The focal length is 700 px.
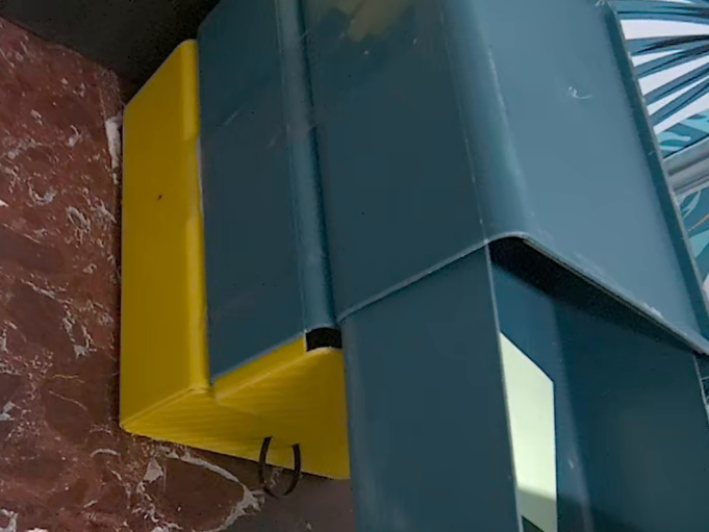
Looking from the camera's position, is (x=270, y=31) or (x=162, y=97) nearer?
(x=270, y=31)

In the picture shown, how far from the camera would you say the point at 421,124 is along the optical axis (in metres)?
0.28

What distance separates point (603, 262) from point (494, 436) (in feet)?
0.34

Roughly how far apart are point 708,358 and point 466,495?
0.19 meters

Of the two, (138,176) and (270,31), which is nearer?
(270,31)

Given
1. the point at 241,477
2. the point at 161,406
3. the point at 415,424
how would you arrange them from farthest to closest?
the point at 241,477
the point at 161,406
the point at 415,424

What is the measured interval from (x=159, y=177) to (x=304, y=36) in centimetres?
10.2

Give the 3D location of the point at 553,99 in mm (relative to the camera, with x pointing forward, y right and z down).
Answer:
(329, 73, -60)

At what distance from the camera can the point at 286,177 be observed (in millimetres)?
309

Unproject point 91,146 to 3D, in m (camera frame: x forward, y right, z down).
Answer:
(0.422, -0.163, -0.071)

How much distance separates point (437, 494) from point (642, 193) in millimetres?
213

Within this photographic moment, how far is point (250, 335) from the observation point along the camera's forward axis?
298mm

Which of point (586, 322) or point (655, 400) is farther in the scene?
point (586, 322)

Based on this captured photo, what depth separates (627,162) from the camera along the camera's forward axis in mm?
383

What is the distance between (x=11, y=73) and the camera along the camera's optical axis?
39.3 centimetres

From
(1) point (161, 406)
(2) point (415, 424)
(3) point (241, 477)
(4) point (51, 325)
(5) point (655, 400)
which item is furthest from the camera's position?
(3) point (241, 477)

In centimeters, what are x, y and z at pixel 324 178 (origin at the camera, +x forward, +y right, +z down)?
(30.2, -1.5, -3.2)

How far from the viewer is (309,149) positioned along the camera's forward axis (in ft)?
1.03

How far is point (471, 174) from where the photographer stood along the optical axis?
0.831 ft

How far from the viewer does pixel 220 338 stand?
31.2cm

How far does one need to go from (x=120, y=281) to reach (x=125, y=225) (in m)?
0.03

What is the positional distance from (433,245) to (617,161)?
15.0 centimetres

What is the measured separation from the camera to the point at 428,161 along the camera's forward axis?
26.7 cm
